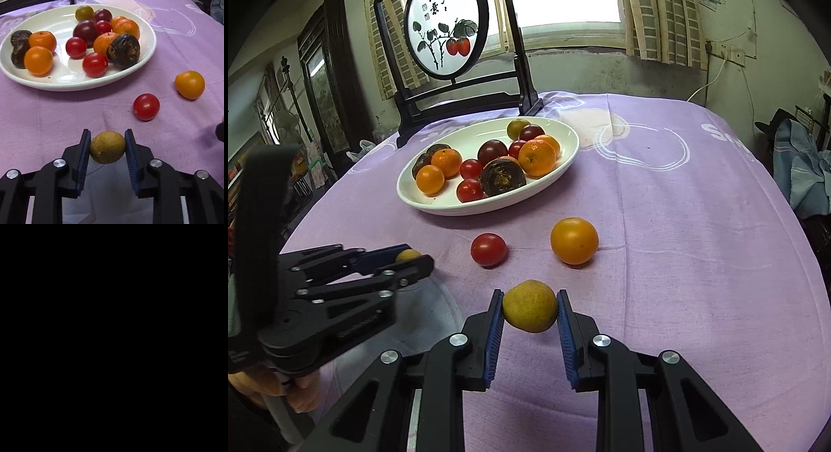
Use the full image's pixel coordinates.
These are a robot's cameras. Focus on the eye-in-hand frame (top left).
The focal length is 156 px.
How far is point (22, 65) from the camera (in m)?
0.197
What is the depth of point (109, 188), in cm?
12.5
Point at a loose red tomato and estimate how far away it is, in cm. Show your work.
Pixel: (146, 106)
Edges: (136, 117), (156, 96)
Span in the image = sqrt((156 - 136)**2 + (117 - 96)**2) = 29 px
Physical span ~ 3.1 cm
Distance = focal length * physical span / span in the image = 156 * 3.1 / 29 = 16.7 cm
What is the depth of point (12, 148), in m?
0.141
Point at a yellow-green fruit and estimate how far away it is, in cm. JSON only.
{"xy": [107, 147], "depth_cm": 10.6}
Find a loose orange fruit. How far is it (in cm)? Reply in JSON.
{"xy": [190, 84], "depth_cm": 17.4}
